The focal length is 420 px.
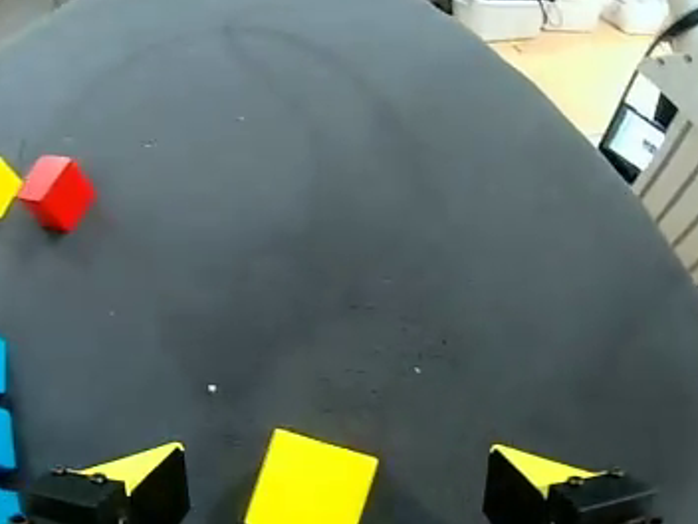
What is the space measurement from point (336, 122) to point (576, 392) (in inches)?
6.85

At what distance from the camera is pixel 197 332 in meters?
0.160

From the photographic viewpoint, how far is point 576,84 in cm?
140.7

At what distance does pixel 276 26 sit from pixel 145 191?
17.2 cm

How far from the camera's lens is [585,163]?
194mm

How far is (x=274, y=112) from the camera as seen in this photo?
22.5cm

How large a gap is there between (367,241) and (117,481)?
133 mm

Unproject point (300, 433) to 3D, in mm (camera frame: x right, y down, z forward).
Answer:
(-17, 60, 138)

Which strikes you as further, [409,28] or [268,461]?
[409,28]

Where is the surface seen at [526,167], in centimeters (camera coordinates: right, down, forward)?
(8.9, -4.9, 19.4)

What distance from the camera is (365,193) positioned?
19.0cm

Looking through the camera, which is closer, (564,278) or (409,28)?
(564,278)

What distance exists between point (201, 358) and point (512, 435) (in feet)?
0.400

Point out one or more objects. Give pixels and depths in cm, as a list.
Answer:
- yellow cube (312, 491): 10.1 cm

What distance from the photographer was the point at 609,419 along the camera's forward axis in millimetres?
130

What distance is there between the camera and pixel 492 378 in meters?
0.143

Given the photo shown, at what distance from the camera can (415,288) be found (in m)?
0.164
